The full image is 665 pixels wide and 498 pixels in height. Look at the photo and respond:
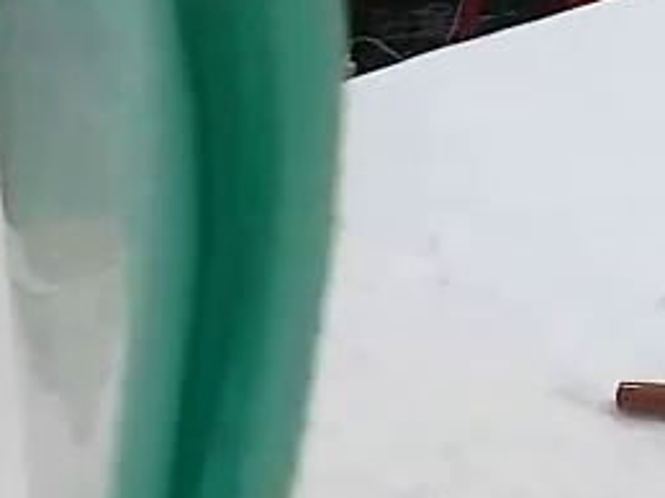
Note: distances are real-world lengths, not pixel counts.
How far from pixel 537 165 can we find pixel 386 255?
93 millimetres

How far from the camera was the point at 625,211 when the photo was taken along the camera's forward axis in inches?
18.82

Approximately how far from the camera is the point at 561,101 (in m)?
0.56

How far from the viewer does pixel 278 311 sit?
0.269 feet

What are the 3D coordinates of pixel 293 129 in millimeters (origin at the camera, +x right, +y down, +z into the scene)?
(-3, -8, 80)

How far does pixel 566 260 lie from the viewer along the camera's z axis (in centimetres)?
45.1

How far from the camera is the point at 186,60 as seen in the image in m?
0.08

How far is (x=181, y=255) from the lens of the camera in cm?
8.1

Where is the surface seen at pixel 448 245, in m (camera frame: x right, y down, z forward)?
(0.044, -0.001, 0.461)

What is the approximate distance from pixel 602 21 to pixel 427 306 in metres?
0.27

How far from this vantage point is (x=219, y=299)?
0.269 feet

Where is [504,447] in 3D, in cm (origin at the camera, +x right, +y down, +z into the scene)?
(5.3, 6.2, 36.4)

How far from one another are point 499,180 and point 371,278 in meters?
0.09

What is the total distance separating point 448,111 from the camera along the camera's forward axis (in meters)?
0.55

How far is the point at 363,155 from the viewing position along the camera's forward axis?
52.3cm
